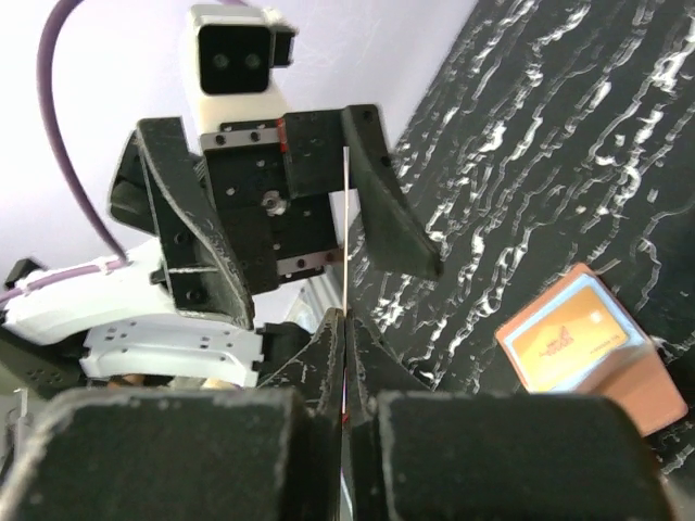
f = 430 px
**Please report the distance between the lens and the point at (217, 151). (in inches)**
9.5 inches

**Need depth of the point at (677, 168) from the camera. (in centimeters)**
32.5 centimeters

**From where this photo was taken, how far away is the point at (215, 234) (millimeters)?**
185 millimeters

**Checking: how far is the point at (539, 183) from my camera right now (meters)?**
0.437 meters

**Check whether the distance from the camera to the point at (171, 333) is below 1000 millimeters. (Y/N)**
Y

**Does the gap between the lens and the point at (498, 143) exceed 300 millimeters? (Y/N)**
Y

